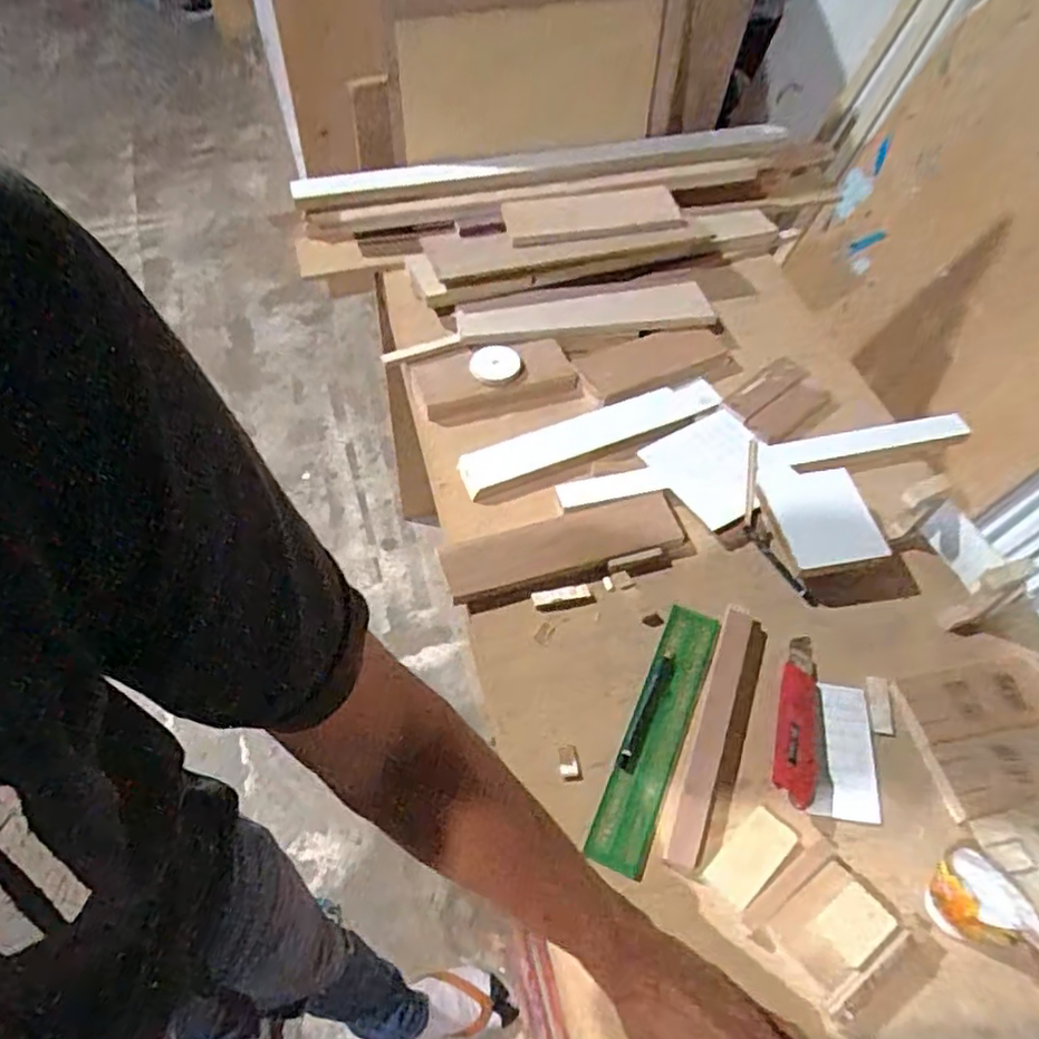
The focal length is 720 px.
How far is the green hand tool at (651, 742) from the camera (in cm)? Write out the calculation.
Opposite edges: (693, 610), (610, 870)
Actual size across the view ≈ 24.0 cm
Size in the image = √((693 - 610)² + (870 - 610)²) = 273 px
Depth = focal length × actual size / size in the image = 720 × 24.0 / 273 = 63.3 cm
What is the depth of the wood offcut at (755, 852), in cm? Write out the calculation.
Opposite edges: (780, 820), (718, 896)
Actual size across the view ≈ 7.7 cm
Size in the image = √((780 - 718)² + (896 - 820)²) = 98 px
Depth = focal length × actual size / size in the image = 720 × 7.7 / 98 = 56.6 cm
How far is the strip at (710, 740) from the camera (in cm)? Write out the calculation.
Opposite edges: (738, 607), (673, 868)
Actual size across the view ≈ 23.5 cm
Size in the image = √((738 - 673)² + (868 - 607)²) = 269 px
Depth = focal length × actual size / size in the image = 720 × 23.5 / 269 = 62.9 cm
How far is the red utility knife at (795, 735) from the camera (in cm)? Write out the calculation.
Opposite edges: (796, 637), (796, 809)
Actual size across the view ≈ 14.8 cm
Size in the image = 809 - 637 = 172 px
Depth = focal length × actual size / size in the image = 720 × 14.8 / 172 = 62.0 cm
